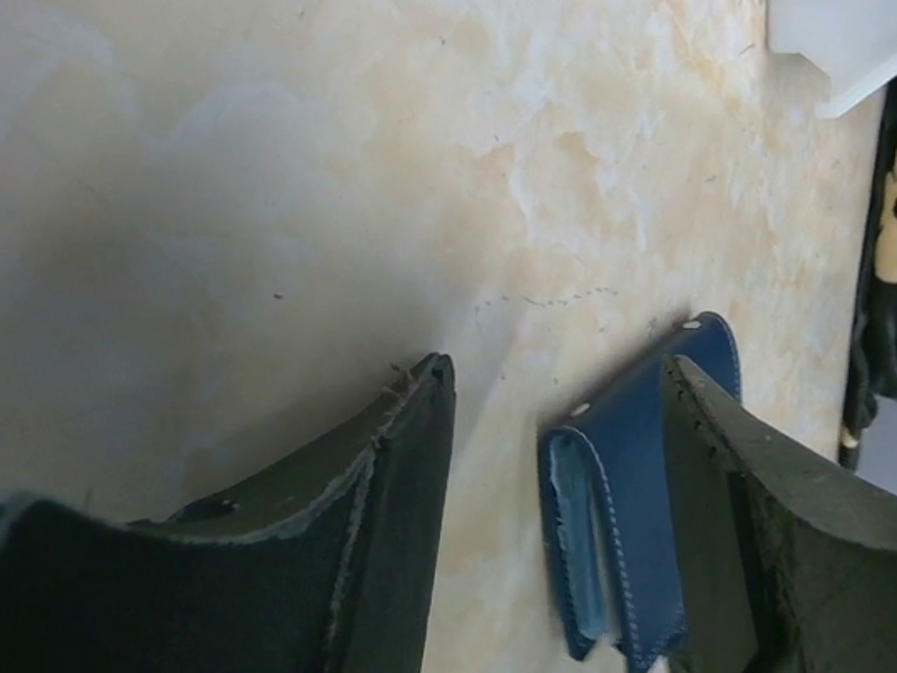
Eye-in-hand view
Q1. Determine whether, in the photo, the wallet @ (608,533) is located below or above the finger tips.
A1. below

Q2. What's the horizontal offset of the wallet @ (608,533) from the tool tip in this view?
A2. right by 14 millimetres

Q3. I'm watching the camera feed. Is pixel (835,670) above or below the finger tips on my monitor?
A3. below

